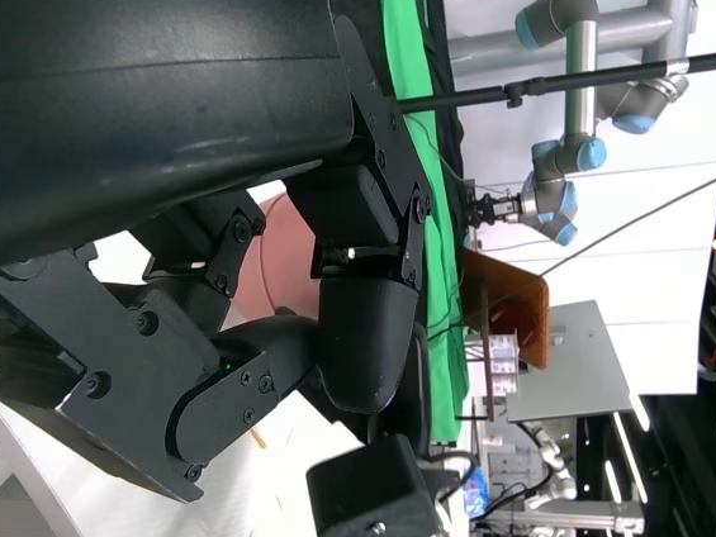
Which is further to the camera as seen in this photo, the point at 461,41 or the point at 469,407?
the point at 461,41

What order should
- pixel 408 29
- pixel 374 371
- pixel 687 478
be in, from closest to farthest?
1. pixel 374 371
2. pixel 408 29
3. pixel 687 478

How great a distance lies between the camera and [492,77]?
180.8 centimetres

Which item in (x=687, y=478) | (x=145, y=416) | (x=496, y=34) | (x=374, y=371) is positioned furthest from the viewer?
(x=687, y=478)

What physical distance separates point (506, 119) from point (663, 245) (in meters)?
0.870

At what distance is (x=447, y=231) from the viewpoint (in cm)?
120.9

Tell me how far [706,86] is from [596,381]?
116.8 cm

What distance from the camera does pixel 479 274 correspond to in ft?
4.442

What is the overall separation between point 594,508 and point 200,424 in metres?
2.823

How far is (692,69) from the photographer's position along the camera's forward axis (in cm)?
77.4

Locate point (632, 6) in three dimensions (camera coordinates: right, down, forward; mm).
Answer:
(871, -830, 1577)

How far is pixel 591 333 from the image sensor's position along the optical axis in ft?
5.350

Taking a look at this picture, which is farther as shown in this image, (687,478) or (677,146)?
(687,478)

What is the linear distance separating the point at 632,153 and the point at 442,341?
4.562 ft

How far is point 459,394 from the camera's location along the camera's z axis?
115.4cm

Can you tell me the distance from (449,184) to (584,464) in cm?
392.1

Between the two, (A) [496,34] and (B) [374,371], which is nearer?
(B) [374,371]

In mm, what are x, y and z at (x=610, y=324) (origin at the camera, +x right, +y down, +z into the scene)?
(1198, 268, 2360)

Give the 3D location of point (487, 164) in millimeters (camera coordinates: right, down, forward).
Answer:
(539, -436, 2092)

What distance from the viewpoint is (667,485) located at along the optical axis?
386.1cm

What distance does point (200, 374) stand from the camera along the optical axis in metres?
0.108

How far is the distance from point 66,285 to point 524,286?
121.9cm

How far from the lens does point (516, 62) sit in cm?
173.2
